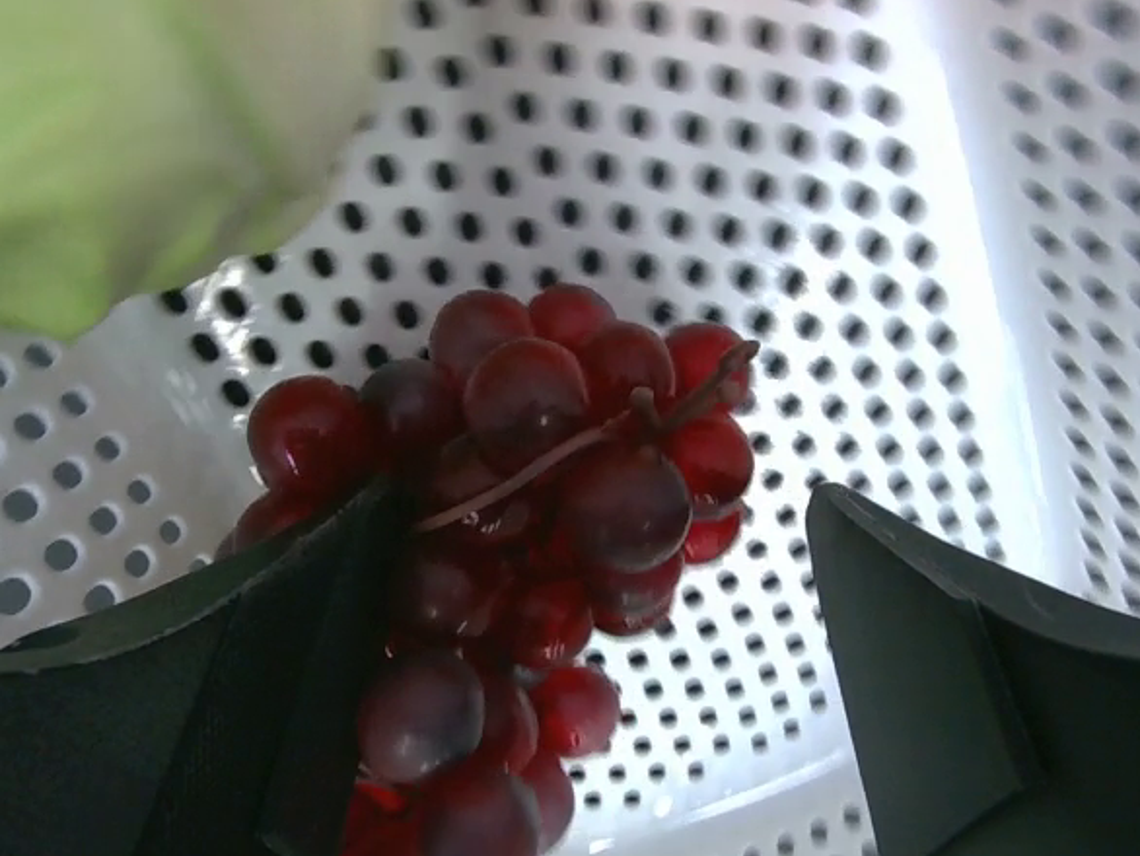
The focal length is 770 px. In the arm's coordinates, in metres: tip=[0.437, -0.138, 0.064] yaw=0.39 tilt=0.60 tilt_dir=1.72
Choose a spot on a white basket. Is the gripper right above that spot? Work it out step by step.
White basket: at (940, 164)
Spot straight below the gripper: (607, 500)
Gap right in the image ~ 0.086 m
Gap up in the image ~ 0.064 m
Image right, in the arm's axes = (cos(yaw), sin(yaw)) = (cos(0.39), sin(0.39)) = (0.925, 0.380)
Image up, in the arm's axes = (-sin(yaw), cos(yaw)) = (-0.380, 0.925)
Move = gap right * image right + gap up * image up = 0.086 * (0.925, 0.380) + 0.064 * (-0.380, 0.925) = (0.055, 0.092) m
New position = tip + move = (0.437, -0.138) + (0.055, 0.092) = (0.492, -0.046) m
Distance to move = sqrt(0.055**2 + 0.092**2) = 0.107 m
Lined up (within 0.02 m)? 0.107 >= 0.02, so no
